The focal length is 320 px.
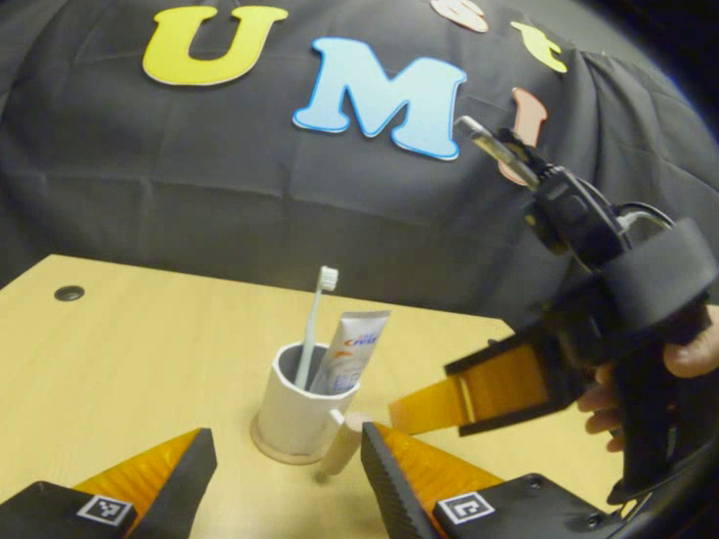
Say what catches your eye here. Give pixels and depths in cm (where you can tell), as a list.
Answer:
- wooden desk (74, 395): 20.4 cm
- thin tan coaster (268, 450): 25.7 cm
- white cup (294, 410): 24.1 cm
- white toothbrush (313, 327)
- toothpaste tube (353, 351): 25.4 cm

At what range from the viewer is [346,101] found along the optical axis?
0.689 metres

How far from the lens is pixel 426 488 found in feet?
0.273

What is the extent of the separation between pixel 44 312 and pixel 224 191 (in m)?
0.518

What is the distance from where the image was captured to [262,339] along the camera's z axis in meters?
0.450

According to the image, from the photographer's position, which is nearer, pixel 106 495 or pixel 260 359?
pixel 106 495

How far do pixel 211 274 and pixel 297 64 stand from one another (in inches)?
26.66

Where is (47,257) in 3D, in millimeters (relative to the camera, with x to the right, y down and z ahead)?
(-656, -51, 421)

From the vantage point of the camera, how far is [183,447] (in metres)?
0.098

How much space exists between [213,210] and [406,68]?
0.677 meters

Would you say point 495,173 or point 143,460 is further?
point 495,173

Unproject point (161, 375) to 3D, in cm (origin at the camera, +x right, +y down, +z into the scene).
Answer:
(-23.2, 14.3, 30.0)

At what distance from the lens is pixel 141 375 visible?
11.17 inches

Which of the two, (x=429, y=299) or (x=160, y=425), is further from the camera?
(x=429, y=299)

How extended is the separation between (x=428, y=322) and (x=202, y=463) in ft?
2.154

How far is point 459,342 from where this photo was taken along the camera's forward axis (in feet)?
2.160

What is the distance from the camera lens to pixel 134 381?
0.269 m

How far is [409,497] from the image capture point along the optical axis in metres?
0.077
